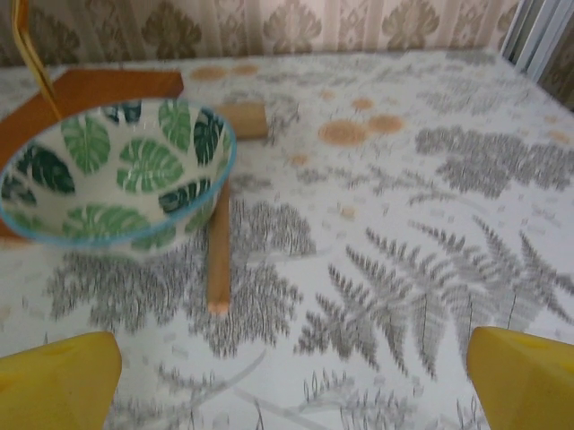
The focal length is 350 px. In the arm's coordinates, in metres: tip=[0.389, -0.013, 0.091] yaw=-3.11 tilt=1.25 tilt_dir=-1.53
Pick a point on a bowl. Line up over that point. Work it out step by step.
Bowl: pixel (126, 176)
Where the gripper would land: below the image
Error right in the image ≈ -0.110 m
Error up in the image ≈ 0.146 m
Image right, in the arm's axes = (cos(yaw), sin(yaw)) = (cos(-3.11), sin(-3.11)) = (-1.000, -0.032)
Image up, in the arm's axes = (-sin(yaw), cos(yaw)) = (0.032, -1.000)
Move = error right × image right + error up × image up = -0.110 × (-1.000, -0.032) + 0.146 × (0.032, -1.000) = (0.115, -0.142) m
Goal = tip + move = (0.389, -0.013) + (0.115, -0.142) = (0.504, -0.155) m
Length of the move = √(0.115² + (-0.142)²) = 0.183 m
Lined up to begin with (within 0.02 m)? 0.183 ≥ 0.02, so no
